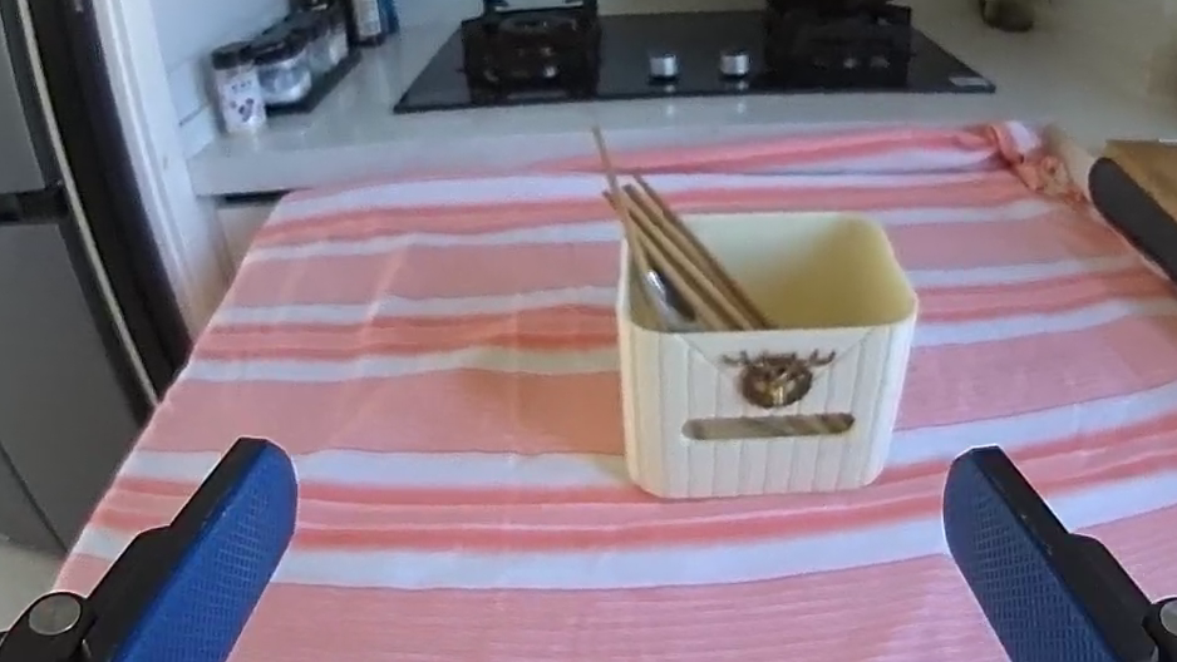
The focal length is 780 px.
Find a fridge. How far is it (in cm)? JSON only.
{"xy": [11, 196], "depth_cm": 79.4}
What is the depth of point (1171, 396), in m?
0.459
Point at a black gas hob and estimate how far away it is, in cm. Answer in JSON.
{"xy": [513, 54], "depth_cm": 103.0}
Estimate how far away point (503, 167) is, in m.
0.830
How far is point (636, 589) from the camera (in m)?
0.389
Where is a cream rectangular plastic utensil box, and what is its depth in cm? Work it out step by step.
Position in the image: (793, 405)
Edge pixels: (620, 360), (910, 348)
Size in pixels = √((910 − 620)² + (360 − 348)²) = 290 px
Actual size ≈ 15.5 cm
Depth = focal length × actual size ÷ size in pixels = 780 × 15.5 ÷ 290 = 41.7 cm
